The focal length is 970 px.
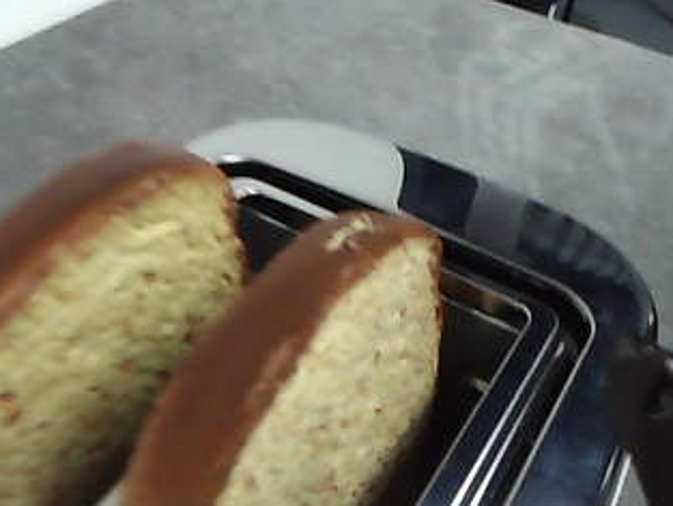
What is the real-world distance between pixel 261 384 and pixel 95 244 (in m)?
0.056

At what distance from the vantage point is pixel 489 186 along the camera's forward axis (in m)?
0.315

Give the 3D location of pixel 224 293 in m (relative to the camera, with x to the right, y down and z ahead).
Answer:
(-0.030, 0.011, 0.261)

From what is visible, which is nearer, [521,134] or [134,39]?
[521,134]

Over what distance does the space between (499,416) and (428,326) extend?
0.089 ft

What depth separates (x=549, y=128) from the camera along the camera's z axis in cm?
72.9

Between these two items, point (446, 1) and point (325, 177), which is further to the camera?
point (446, 1)

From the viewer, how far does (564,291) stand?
0.902 ft

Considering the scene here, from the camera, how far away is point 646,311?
0.273 m

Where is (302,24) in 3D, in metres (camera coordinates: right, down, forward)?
(-0.030, -0.200, 0.841)

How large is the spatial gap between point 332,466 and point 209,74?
57.6 cm

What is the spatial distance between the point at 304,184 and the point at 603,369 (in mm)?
108

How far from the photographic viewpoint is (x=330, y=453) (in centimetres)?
21.0

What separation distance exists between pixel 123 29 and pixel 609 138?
15.69 inches

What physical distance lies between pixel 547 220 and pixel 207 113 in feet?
1.443

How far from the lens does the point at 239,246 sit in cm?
26.4

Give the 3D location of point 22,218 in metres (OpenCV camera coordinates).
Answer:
(-0.068, -0.007, 0.207)

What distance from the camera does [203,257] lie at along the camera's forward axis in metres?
0.247

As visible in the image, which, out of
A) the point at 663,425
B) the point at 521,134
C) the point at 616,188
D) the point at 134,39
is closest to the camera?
the point at 663,425

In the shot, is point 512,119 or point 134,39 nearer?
point 512,119

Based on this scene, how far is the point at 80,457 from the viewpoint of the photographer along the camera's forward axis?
22.1 centimetres

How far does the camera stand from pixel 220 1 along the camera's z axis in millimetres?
863

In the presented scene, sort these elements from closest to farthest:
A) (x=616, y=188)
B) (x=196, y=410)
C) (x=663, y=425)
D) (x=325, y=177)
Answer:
(x=663, y=425), (x=196, y=410), (x=325, y=177), (x=616, y=188)
